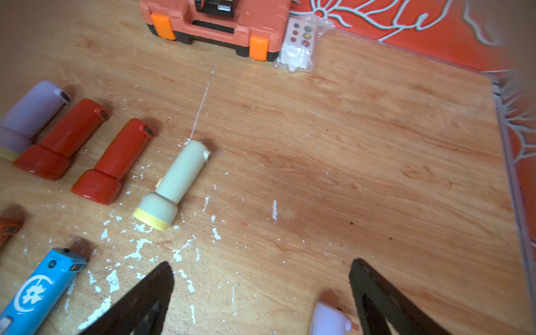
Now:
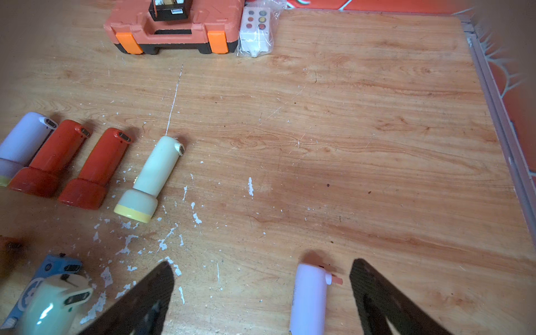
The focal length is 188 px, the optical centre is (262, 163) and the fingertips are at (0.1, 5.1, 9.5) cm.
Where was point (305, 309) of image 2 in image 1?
out of view
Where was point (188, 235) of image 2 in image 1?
[205, 250]
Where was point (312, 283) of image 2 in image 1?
[332, 327]
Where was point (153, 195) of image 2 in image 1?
[174, 202]
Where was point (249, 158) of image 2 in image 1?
[276, 179]
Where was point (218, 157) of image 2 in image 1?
[244, 171]
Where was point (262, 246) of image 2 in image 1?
[280, 276]
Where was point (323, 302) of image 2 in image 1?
out of view
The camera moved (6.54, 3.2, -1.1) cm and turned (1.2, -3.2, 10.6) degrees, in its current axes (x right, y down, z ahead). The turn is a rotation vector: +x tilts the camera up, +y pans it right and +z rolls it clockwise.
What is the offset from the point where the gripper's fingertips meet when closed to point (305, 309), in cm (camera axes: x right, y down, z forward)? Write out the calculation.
Same point in image 1: out of view, so can't triangulate
Estimated depth ≈ 20.4 cm
Right of the camera ≈ 4.8 cm
Down from the camera ≈ 14.8 cm
From the fingertips = (right, down, depth) - fingertips = (4.8, 14.8, 20.4) - (0.1, 5.1, 9.5) = (4.7, 9.7, 10.9) cm
Between the fingers? no
